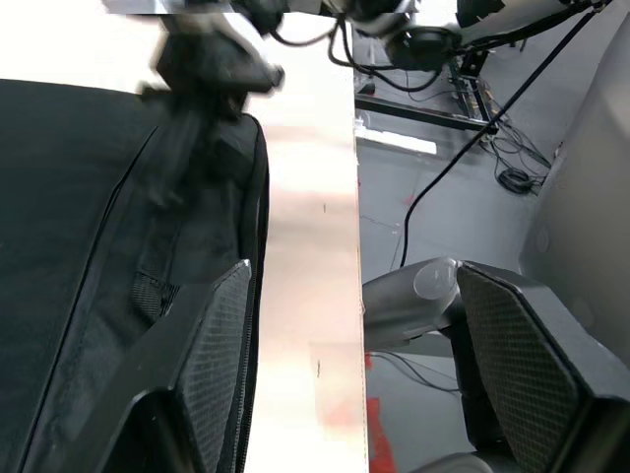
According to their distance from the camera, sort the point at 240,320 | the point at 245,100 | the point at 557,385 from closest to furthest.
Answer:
the point at 557,385 < the point at 240,320 < the point at 245,100

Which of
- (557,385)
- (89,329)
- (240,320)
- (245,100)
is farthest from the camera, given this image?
(245,100)

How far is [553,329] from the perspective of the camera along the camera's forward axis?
6.5cm

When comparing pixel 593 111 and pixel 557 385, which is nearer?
pixel 557 385

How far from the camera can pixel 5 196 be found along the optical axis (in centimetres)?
26.4

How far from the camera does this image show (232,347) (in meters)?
0.084

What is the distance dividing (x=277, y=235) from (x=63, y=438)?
0.179m

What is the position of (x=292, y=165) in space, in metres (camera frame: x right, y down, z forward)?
(-0.022, -0.064, 0.359)

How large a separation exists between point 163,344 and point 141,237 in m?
0.201

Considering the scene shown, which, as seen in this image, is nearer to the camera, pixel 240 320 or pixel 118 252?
pixel 240 320

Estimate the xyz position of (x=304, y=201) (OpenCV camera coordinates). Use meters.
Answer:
(-0.010, -0.028, 0.328)

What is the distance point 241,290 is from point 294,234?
8.29 inches

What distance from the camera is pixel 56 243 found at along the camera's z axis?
0.239 m

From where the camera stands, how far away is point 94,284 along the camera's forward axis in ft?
0.729

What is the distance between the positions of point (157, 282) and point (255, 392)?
0.087m

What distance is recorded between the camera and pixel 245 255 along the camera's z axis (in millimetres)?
268

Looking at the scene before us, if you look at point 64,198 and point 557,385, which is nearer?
point 557,385

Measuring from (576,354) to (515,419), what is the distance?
0.065 ft

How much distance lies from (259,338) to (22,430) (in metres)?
0.124

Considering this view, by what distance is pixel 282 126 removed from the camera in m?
0.402

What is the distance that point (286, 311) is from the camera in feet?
0.856

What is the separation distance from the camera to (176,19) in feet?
0.743

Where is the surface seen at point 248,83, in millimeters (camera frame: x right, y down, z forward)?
(-44, -97, 248)
